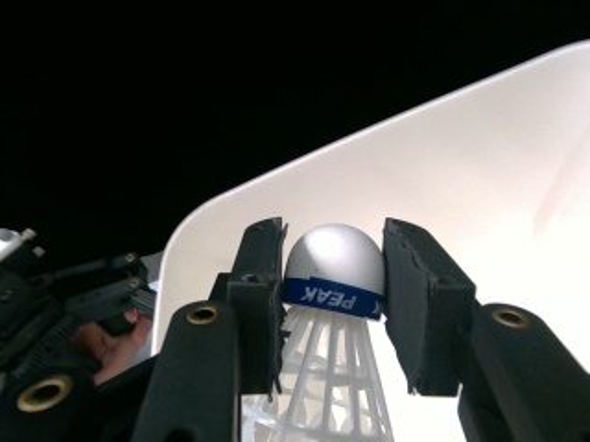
How far apart are the surface at [581, 78] and the surface at [487, 126] in real space, point to point?
[A] 102 mm [B] 205 mm [C] 414 mm [D] 50 mm
Answer: [D]
how far is it the surface at [415, 183] to the surface at [485, 118]
[A] 76 mm [B] 111 mm [C] 161 mm [D] 53 mm
Answer: [D]
depth check: the surface at [509, 98] beyond the surface at [460, 321]?
[A] Yes [B] No
Answer: [A]
How much distance separates the camera from the surface at [507, 135]?
[A] 233 mm [B] 116 mm
Answer: [A]
Along the viewing direction, how far away is the surface at [581, 78]?
[A] 334 mm [B] 212 mm
Answer: [B]
Estimate how far from the lens the surface at [485, 118] is.
[A] 138 mm [B] 85 mm [C] 360 mm [D] 223 mm
Answer: [D]
How distant is the surface at [460, 321] from the surface at [507, 135]?
[A] 199 mm [B] 383 mm
Answer: [A]
How far away does the surface at [487, 126] sit from the point where this was shot?
[A] 320 mm [B] 227 mm
Answer: [B]
